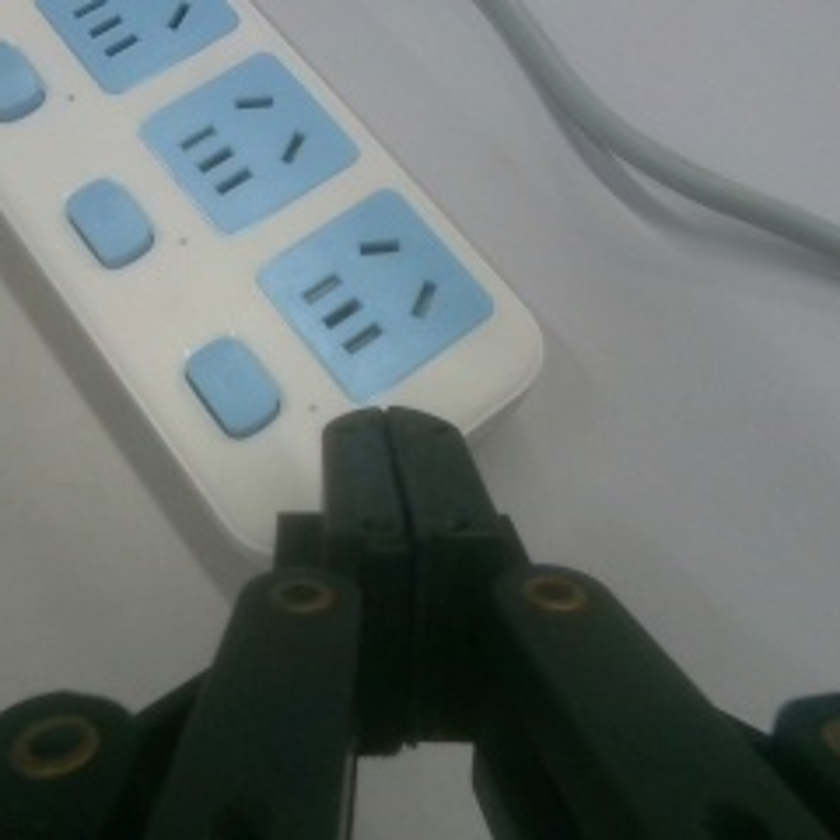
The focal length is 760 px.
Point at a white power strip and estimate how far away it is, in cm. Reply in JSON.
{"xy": [274, 288], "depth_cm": 14.4}
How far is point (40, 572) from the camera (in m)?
0.16
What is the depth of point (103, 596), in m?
0.15
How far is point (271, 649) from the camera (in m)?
0.06
